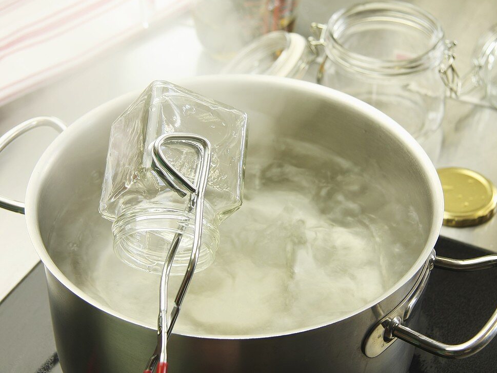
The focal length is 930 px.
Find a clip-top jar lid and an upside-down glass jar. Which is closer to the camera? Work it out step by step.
Clip-top jar lid: pixel (274, 56), depth ~ 77.1 cm
Upside-down glass jar: pixel (152, 194), depth ~ 54.5 cm
Compare the depths: 54.5 < 77.1
Closer to the camera: upside-down glass jar
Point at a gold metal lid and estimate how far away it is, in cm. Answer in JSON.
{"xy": [467, 197], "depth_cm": 69.9}
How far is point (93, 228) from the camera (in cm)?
61.7
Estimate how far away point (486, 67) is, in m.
0.758
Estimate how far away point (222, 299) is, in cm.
57.1
